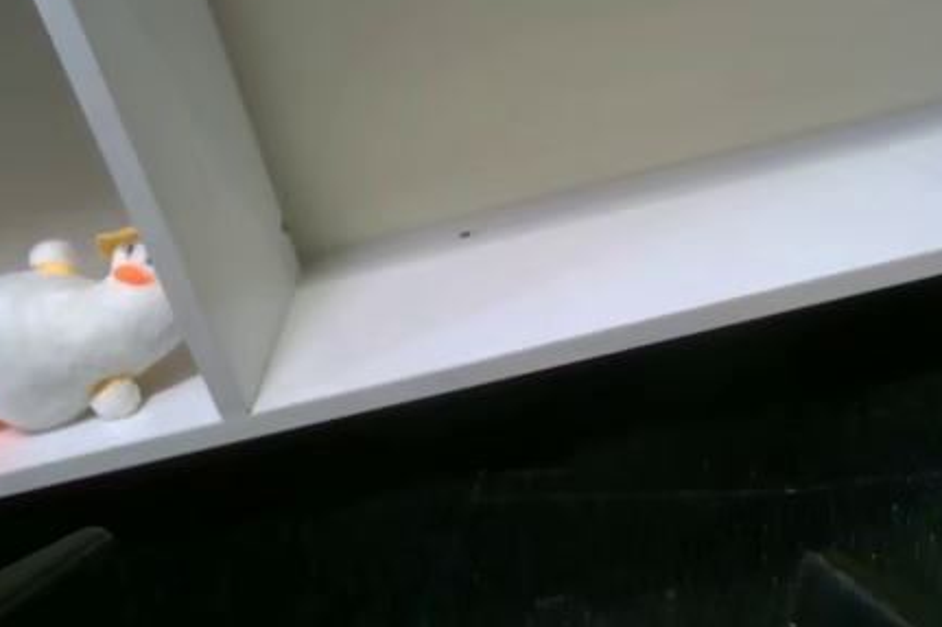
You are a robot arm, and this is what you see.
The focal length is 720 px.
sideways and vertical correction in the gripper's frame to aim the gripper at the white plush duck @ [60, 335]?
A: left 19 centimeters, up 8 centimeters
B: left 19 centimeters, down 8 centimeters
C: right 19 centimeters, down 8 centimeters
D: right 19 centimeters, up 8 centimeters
B: left 19 centimeters, down 8 centimeters
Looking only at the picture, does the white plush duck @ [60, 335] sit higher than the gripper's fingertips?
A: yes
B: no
A: yes
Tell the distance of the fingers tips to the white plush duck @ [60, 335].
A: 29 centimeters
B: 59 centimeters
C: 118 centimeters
A: 29 centimeters
